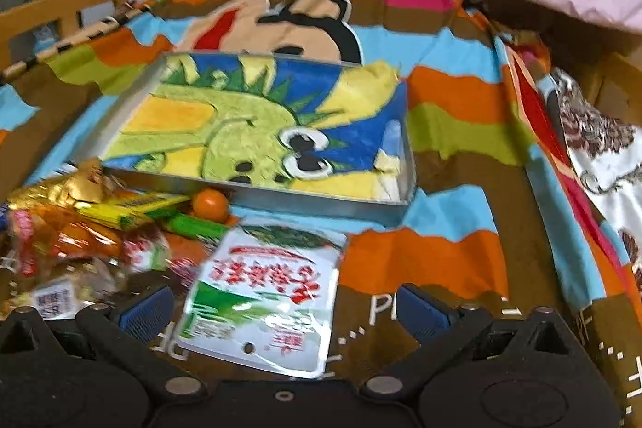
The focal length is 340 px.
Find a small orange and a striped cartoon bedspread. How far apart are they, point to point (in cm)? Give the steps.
Small orange: pixel (210, 205), depth ≈ 29.6 cm
Striped cartoon bedspread: pixel (501, 228), depth ≈ 25.8 cm
Offset in the image plane ≈ 25.5 cm
Depth offset = 29.6 - 25.8 = 3.8 cm
Distance = √(offset in the image plane² + depth offset²) = √(25.5² + 3.8²) = 25.8 cm
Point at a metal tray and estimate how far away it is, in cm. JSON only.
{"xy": [253, 196], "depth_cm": 30.6}
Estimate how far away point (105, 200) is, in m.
0.283
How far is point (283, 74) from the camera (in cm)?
46.4
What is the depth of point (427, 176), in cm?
33.1
